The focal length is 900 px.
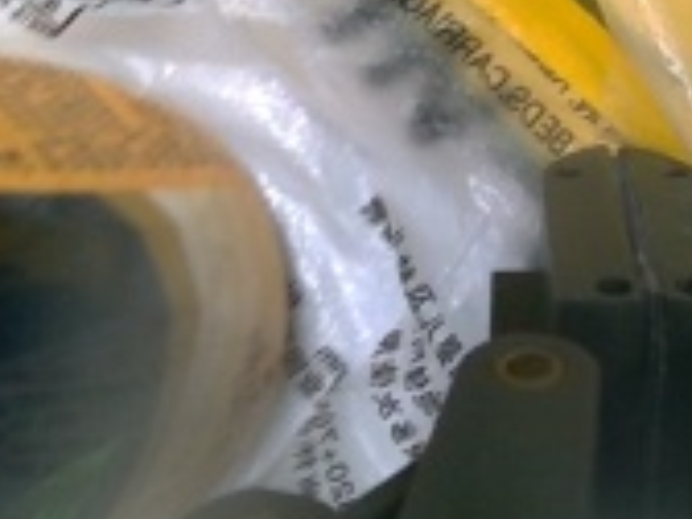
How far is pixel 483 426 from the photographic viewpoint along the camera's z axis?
0.063m

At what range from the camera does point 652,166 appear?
9.5 centimetres

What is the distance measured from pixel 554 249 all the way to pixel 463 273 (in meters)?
0.030

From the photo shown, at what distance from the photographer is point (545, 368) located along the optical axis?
0.070m

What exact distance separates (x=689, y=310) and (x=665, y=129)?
0.162 ft

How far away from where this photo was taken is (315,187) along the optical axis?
11.5 centimetres

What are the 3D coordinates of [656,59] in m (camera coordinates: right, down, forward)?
(0.042, -0.027, 0.114)

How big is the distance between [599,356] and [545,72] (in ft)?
0.172

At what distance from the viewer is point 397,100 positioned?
11.6cm

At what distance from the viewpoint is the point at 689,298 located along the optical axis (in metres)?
0.073

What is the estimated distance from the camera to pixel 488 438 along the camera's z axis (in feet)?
0.204

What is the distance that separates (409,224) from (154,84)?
3.6 cm

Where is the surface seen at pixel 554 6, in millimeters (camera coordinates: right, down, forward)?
(28, -35, 117)

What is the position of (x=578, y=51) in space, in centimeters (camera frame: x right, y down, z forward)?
(3.1, -2.8, 11.6)

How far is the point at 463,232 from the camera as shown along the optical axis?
11.2cm

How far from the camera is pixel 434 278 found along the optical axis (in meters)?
0.112
